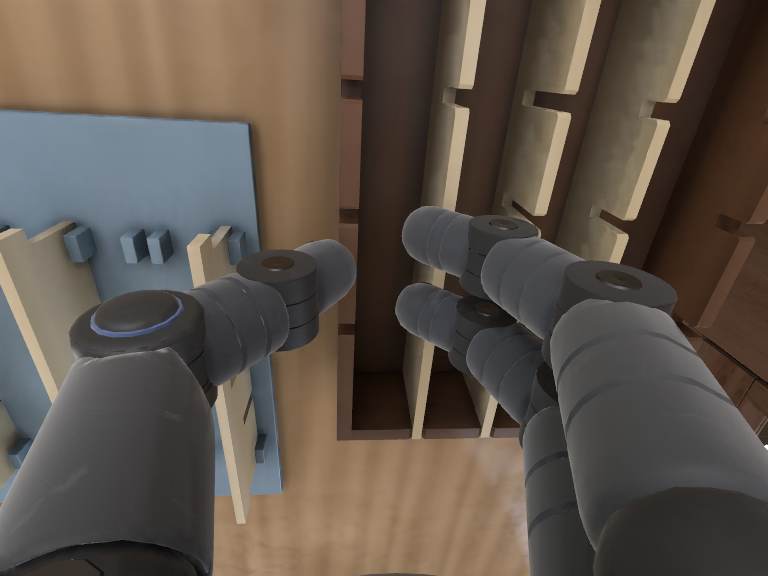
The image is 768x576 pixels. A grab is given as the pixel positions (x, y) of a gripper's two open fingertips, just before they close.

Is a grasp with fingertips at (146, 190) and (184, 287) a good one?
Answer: Yes

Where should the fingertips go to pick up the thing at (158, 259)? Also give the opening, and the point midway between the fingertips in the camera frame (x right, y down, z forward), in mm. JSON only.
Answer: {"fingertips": [[153, 198], [177, 281]], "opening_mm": 52, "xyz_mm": [-130, -27, 242]}

